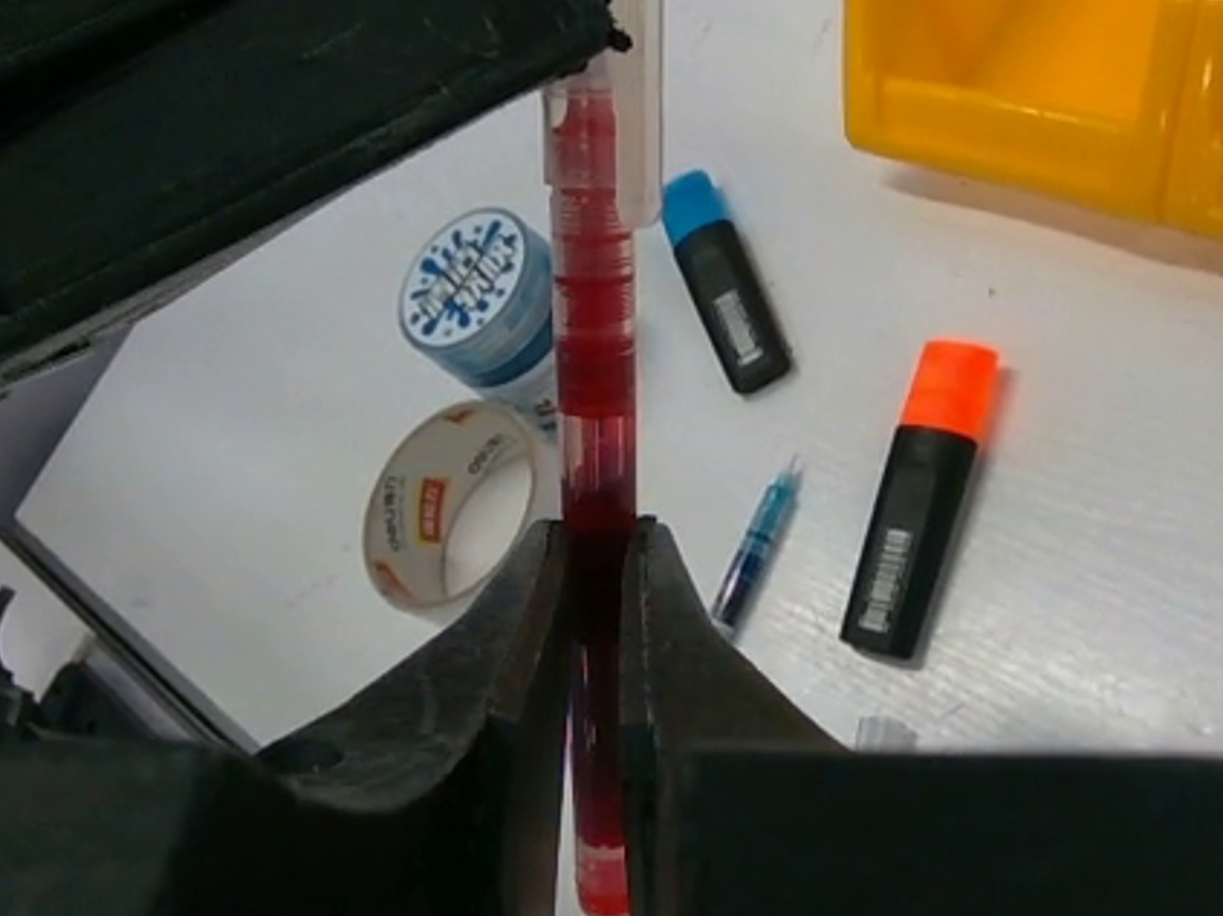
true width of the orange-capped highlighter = 0.026m.
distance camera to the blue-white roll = 0.423m.
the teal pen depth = 0.389m.
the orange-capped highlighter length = 0.104m.
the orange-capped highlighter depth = 0.352m.
